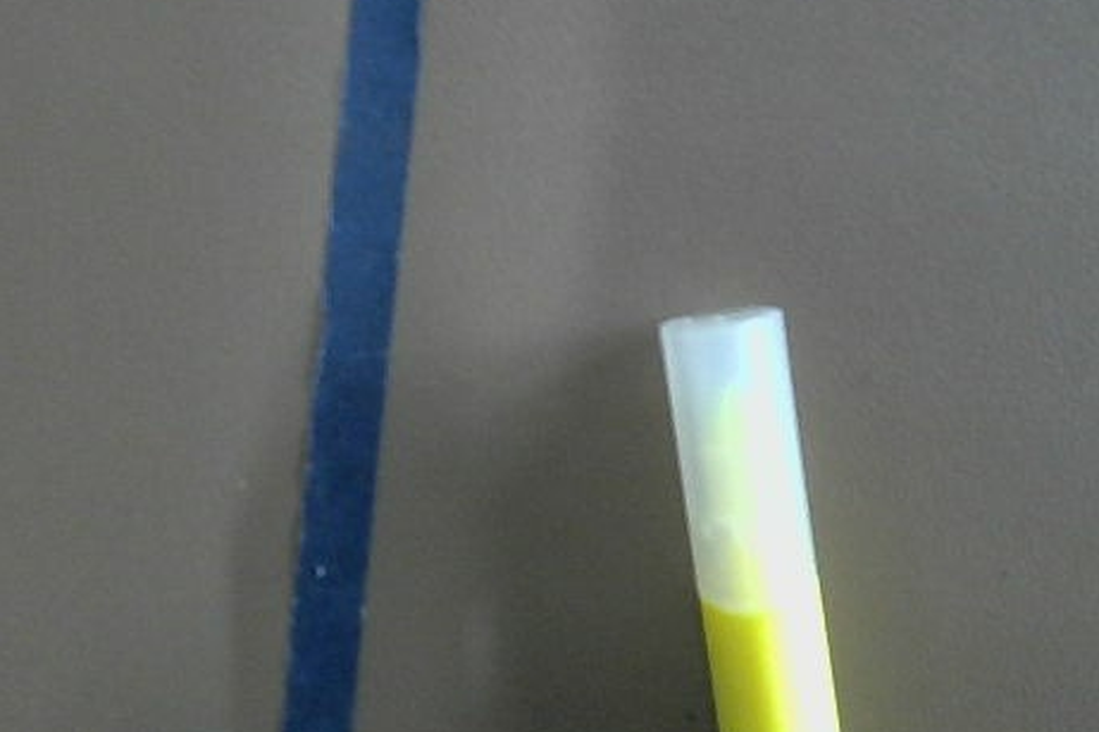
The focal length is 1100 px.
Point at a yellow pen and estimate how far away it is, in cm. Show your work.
Location: (761, 652)
Edge pixels: (696, 589), (819, 572)
Apparent size = sqrt((819 - 696)^2 + (589 - 572)^2) = 124 px
Actual size: about 1.6 cm
Depth = focal length * actual size / apparent size = 1100 * 1.6 / 124 = 14.2 cm
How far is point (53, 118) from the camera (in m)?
0.149
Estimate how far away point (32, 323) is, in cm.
15.1
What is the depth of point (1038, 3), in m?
0.142
